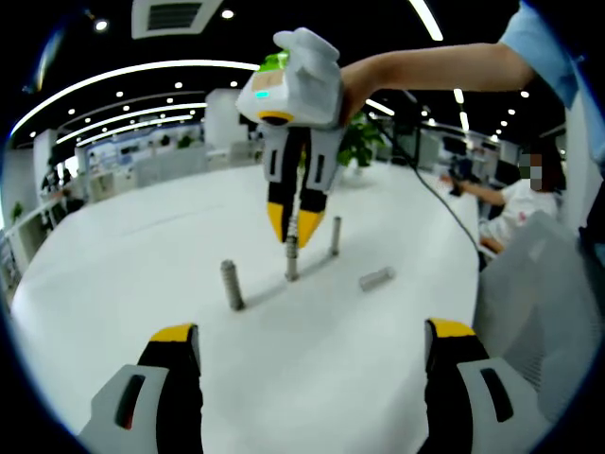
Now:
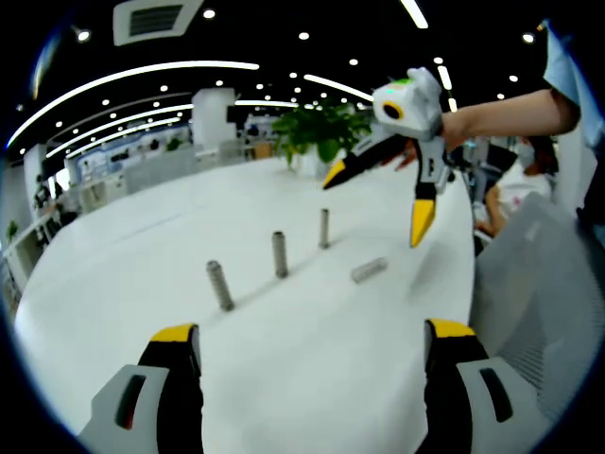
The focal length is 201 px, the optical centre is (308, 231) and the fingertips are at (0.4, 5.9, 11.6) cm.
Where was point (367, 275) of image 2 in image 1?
[375, 284]
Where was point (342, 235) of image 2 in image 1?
[353, 243]
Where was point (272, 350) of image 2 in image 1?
[281, 351]
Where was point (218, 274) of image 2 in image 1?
[232, 274]
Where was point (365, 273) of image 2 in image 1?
[373, 282]
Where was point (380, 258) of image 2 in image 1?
[388, 267]
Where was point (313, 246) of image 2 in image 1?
[323, 251]
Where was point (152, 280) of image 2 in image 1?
[160, 275]
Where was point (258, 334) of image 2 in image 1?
[268, 335]
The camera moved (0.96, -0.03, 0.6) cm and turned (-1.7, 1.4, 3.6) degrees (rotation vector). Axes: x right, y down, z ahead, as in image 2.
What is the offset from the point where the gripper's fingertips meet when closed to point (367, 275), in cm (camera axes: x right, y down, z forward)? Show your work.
Same point in image 1: (375, 284)
Lens distortion: small
Without the rotation = (375, 284) rotated by (1.7, -1.4, -3.6) degrees = (372, 273)
Disparity in x = 372 - 367 = 5 px, too small to triangulate
Estimated depth: about 23.8 cm
Right of the camera: about 7.3 cm
Down from the camera: about 5.5 cm
Offset = (right, down, depth) - fingertips = (7.3, 5.5, 23.8) - (0.4, 5.9, 11.6) = (6.9, -0.4, 12.2) cm
If I closed now, would that point be between the fingertips? no
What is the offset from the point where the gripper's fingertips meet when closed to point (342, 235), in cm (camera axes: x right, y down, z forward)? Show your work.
Same point in image 1: (353, 243)
Lens distortion: small
Without the rotation = (353, 243) rotated by (1.7, -1.4, -3.6) degrees = (348, 234)
Disparity in x = 348 - 342 = 6 px, too small to triangulate
Estimated depth: about 33.2 cm
Right of the camera: about 5.7 cm
Down from the camera: about 0.5 cm
Offset = (right, down, depth) - fingertips = (5.7, 0.5, 33.2) - (0.4, 5.9, 11.6) = (5.3, -5.4, 21.6) cm
If I closed now, would that point be between the fingertips? no
